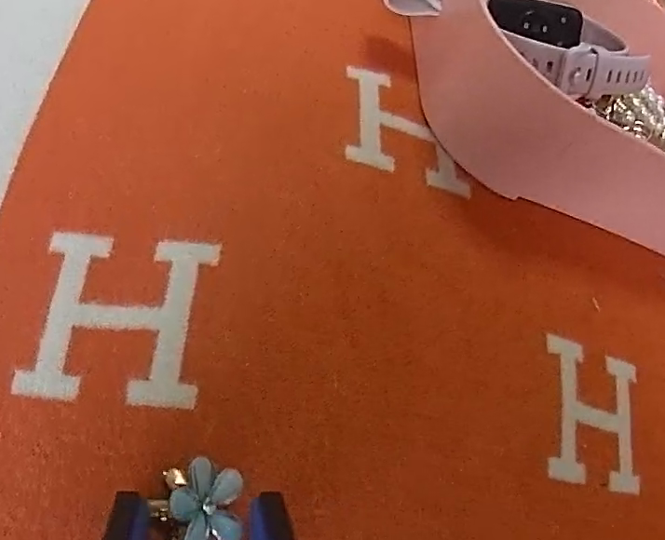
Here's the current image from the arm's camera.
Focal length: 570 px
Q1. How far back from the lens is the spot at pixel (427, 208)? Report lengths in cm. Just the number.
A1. 20.3

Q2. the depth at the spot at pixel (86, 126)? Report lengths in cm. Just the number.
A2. 17.5

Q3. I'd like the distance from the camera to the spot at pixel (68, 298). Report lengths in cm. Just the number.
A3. 14.8

